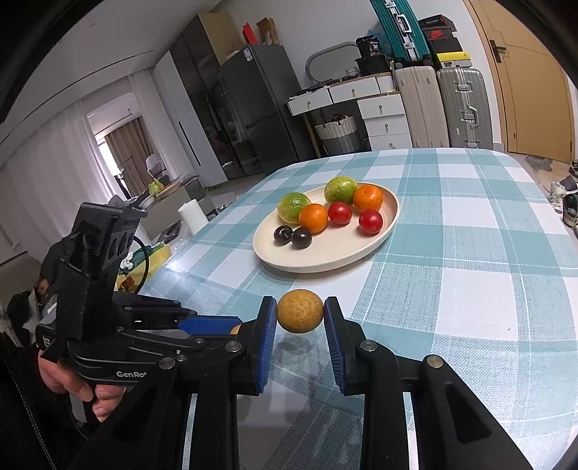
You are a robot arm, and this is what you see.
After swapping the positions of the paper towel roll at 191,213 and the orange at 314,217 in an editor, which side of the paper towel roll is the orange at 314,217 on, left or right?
Left

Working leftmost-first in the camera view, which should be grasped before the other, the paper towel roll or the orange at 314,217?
The paper towel roll

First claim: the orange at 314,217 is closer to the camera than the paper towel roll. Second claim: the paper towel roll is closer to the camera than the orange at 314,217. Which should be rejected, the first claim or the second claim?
The second claim

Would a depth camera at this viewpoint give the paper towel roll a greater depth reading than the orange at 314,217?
Yes

